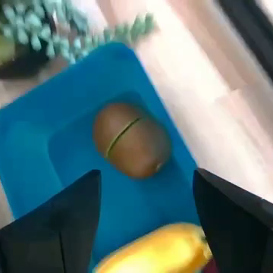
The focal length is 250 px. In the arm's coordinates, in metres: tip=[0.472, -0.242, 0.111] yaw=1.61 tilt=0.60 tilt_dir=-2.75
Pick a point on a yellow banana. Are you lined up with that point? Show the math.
Yellow banana: pixel (161, 244)
Spot straight below the gripper: (168, 183)
Error right in the picture ≈ -0.004 m
Error up in the picture ≈ -0.043 m
Picture right, in the arm's axes = (cos(yaw), sin(yaw)) = (cos(1.61), sin(1.61)) = (-0.039, 0.999)
Picture up, in the arm's axes = (-sin(yaw), cos(yaw)) = (-0.999, -0.039)
Move = error right * picture right + error up * picture up = -0.004 * (-0.039, 0.999) + (-0.043) * (-0.999, -0.039) = (0.043, -0.002) m
Goal = tip + move = (0.472, -0.242) + (0.043, -0.002) = (0.515, -0.244) m
Distance to move = sqrt(0.043^2 + (-0.002)^2) = 0.043 m
Lined up (within 0.02 m)? 0.043 >= 0.02, so no
